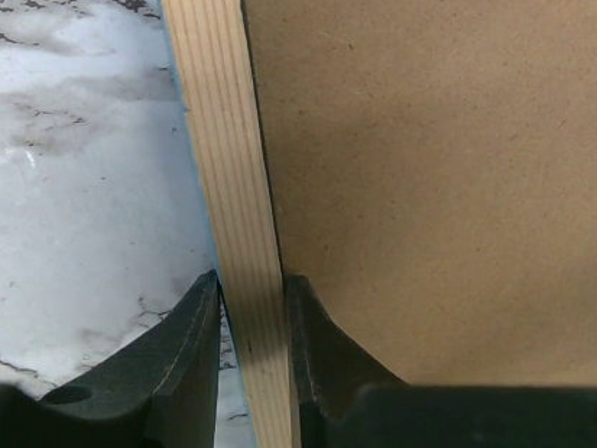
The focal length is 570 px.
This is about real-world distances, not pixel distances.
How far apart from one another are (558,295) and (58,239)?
0.147 metres

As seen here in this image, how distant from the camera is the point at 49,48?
0.117 metres

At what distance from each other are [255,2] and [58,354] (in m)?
0.106

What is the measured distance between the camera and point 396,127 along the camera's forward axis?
0.138m

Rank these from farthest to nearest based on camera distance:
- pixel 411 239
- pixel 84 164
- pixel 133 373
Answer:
pixel 411 239 → pixel 84 164 → pixel 133 373

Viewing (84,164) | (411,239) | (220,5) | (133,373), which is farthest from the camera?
(411,239)

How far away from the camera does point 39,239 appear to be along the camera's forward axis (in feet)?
0.447

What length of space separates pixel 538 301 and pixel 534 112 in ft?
0.207

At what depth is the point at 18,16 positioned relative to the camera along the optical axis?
11.3 centimetres

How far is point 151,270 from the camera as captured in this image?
149 millimetres

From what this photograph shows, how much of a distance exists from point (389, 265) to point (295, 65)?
0.200 feet

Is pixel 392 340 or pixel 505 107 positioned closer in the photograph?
pixel 505 107

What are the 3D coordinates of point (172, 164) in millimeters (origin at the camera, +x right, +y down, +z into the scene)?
(-30, -15, 136)

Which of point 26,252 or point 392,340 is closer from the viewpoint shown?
point 26,252

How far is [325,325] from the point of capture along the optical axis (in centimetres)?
10.6

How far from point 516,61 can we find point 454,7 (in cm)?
2.2

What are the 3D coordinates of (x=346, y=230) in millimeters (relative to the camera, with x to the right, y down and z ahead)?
(12, 2, 148)

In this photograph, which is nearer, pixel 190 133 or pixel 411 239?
pixel 190 133

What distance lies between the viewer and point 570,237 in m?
0.168

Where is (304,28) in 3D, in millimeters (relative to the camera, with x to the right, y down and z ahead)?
(1, -43, 123)

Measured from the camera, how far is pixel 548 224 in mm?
163

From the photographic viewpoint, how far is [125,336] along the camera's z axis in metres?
0.156

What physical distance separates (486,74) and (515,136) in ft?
0.065
